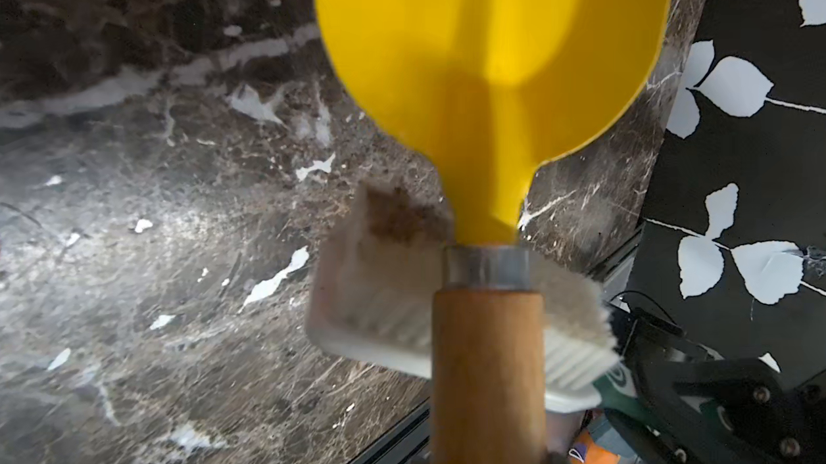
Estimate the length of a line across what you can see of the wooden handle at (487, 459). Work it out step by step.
Physical span: about 1.9 cm
Edge pixels: (431, 458), (544, 460)
Apparent span = sqrt((544 - 431)^2 + (460 - 458)^2) = 113 px
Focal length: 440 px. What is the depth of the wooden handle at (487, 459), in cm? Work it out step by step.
Depth = focal length * physical span / apparent span = 440 * 1.9 / 113 = 7.4 cm
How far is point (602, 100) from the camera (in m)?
0.092
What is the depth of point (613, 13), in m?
0.090
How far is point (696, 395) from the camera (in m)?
0.176
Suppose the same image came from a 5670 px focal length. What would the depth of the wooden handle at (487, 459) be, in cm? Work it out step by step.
Depth = focal length * physical span / apparent span = 5670 * 1.9 / 113 = 95.3 cm
